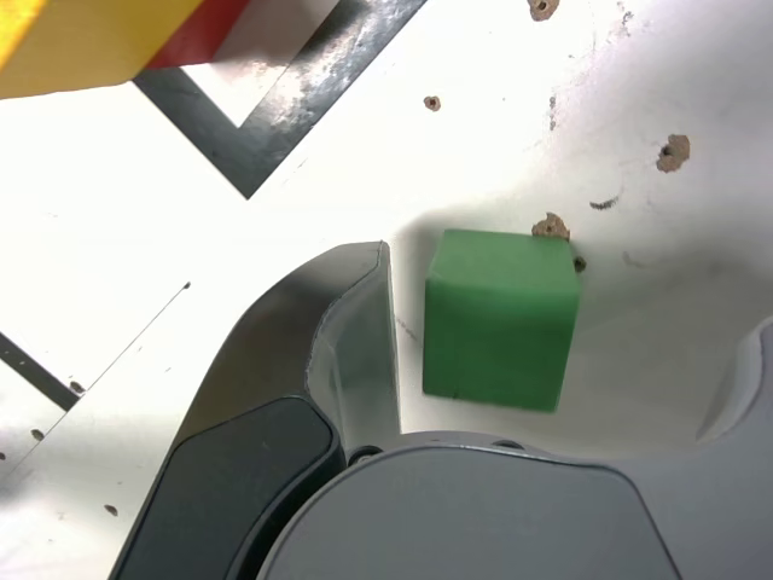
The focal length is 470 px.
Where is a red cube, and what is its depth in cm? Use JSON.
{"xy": [199, 34], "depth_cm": 13.0}
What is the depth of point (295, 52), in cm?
14.6
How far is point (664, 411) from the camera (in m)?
0.172
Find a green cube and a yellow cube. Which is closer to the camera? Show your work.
Green cube: at (500, 332), depth ≈ 12.8 cm
Yellow cube: at (97, 36), depth ≈ 9.3 cm
Comparison: 9.3 < 12.8
Closer: yellow cube
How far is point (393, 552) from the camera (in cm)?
5.1
